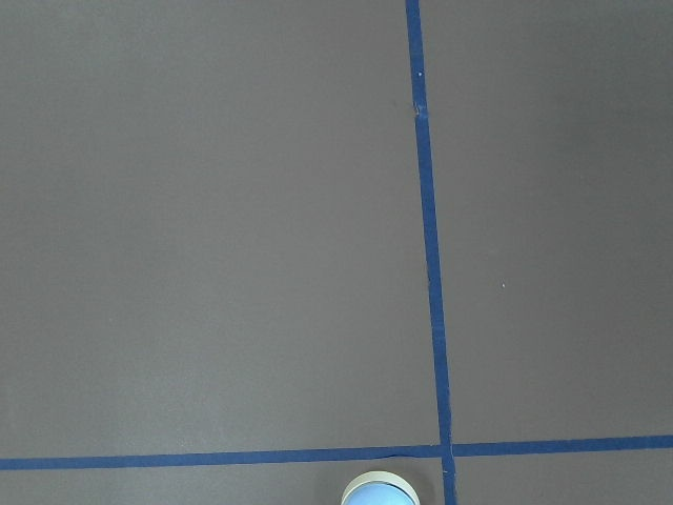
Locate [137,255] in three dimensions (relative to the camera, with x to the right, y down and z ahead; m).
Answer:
(-0.167, 0.000, 0.410)

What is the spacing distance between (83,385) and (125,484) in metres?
0.093

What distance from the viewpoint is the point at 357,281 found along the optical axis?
392mm

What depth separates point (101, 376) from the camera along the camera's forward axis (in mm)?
420

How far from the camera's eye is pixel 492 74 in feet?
1.219

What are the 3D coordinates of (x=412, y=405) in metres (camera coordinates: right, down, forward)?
(0.061, 0.121, 0.394)

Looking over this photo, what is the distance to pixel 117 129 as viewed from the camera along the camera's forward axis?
0.405 m

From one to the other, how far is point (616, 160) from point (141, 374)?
0.417 metres

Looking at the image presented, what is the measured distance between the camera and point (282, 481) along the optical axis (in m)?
0.409

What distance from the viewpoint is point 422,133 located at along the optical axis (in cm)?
38.0

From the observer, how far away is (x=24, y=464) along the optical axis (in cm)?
43.1

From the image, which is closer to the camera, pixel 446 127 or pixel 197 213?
pixel 446 127

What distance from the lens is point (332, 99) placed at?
0.385 metres

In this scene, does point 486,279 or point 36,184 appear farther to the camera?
point 36,184

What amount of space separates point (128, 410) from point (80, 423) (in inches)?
1.84

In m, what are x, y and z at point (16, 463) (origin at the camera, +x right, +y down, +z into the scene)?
(-0.285, 0.185, 0.432)

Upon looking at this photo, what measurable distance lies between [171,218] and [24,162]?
0.454ft

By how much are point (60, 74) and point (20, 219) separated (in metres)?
0.128

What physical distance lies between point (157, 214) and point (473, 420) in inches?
12.08

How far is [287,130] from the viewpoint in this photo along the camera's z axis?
15.37 inches

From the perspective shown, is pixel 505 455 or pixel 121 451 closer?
pixel 505 455
